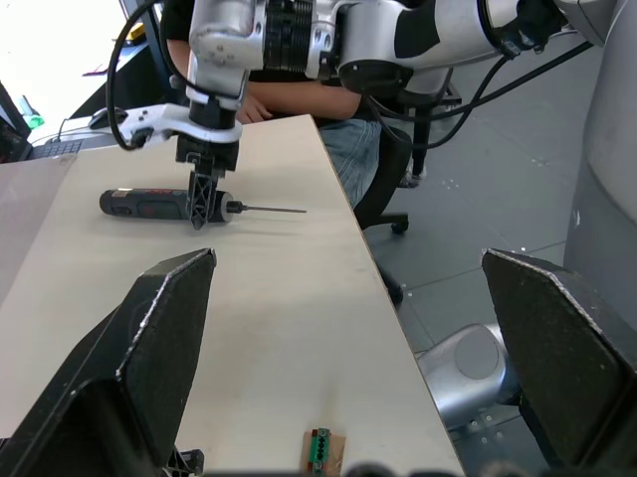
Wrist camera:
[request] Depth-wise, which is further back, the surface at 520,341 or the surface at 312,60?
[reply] the surface at 312,60
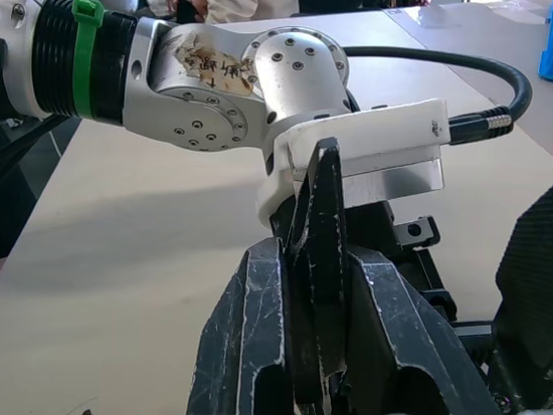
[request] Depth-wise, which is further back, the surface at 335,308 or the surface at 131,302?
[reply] the surface at 131,302
